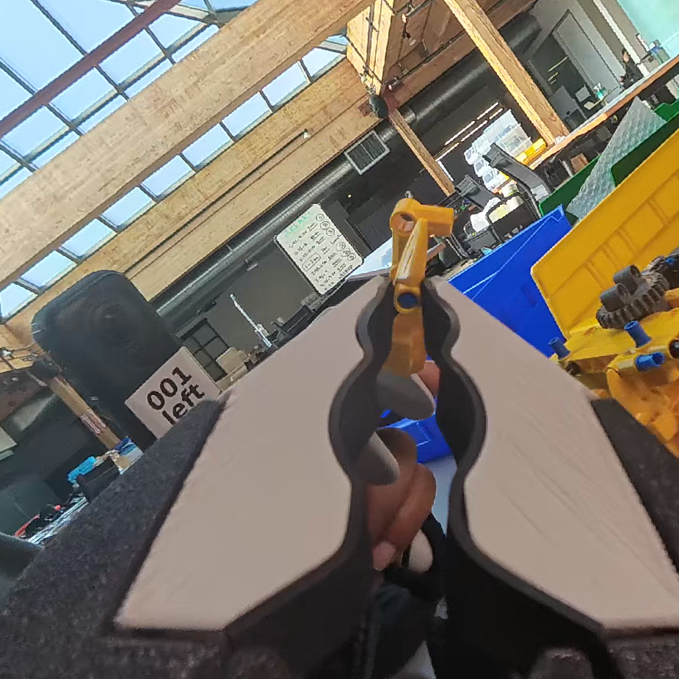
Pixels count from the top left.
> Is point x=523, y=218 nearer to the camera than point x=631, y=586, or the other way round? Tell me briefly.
Point x=631, y=586, by the look of it.
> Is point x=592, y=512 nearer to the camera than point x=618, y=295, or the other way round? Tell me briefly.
Point x=592, y=512, by the look of it.
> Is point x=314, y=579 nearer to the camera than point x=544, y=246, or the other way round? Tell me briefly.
Point x=314, y=579, by the look of it.
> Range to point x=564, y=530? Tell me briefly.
Point x=564, y=530 sits about 2.8 inches away.
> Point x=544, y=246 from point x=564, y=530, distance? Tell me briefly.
I'd say 21.9 inches.
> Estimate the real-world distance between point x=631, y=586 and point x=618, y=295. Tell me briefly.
~6.5 inches
